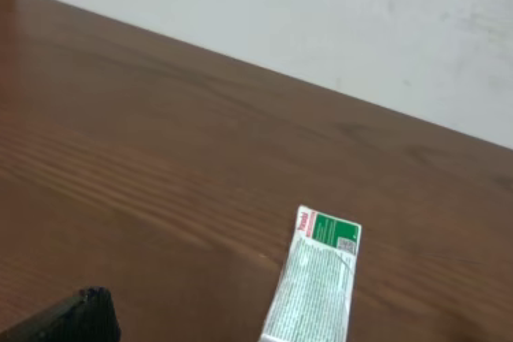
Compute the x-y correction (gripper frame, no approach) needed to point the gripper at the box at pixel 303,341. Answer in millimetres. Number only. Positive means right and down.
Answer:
-8, 135
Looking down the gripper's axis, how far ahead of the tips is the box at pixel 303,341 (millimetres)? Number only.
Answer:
106
